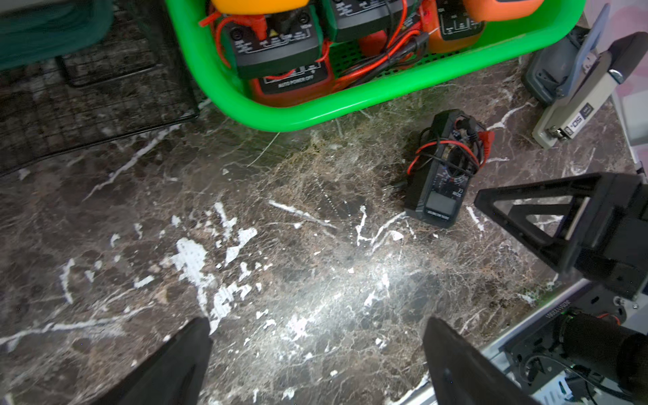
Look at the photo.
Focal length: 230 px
Quick check: width of the black meter at 453,152?

Approximately 6.7 centimeters

